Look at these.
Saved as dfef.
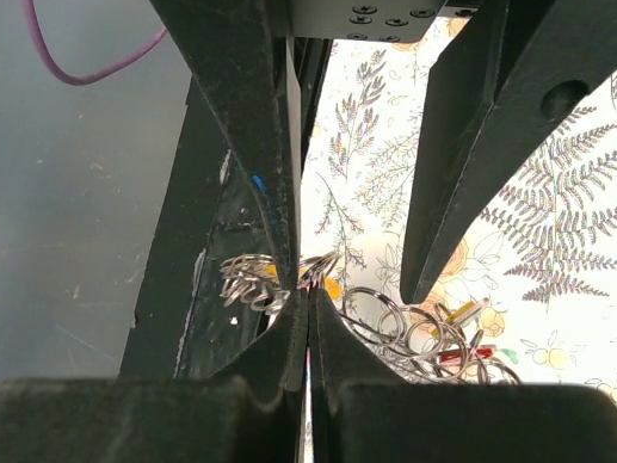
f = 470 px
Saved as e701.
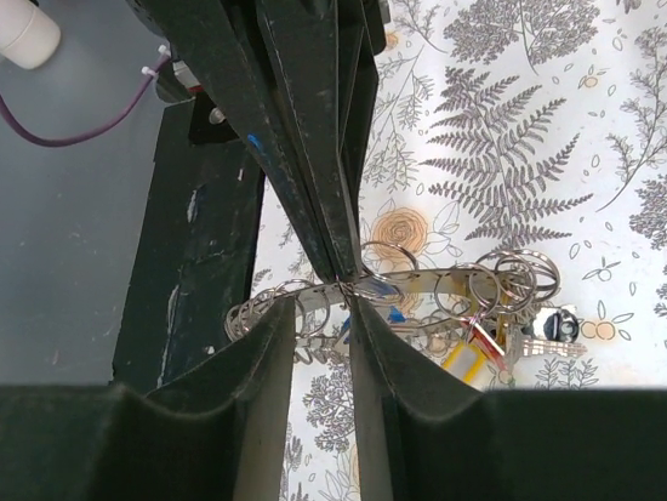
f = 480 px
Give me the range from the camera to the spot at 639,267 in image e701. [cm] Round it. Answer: 26 centimetres
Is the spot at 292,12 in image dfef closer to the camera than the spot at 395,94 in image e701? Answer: yes
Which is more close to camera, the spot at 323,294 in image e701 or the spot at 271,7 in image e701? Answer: the spot at 271,7 in image e701
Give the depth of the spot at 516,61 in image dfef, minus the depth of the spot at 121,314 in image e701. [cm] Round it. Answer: -32 centimetres
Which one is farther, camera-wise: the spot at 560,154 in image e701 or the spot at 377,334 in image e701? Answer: the spot at 560,154 in image e701
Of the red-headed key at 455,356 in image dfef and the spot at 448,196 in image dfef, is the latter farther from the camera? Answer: no
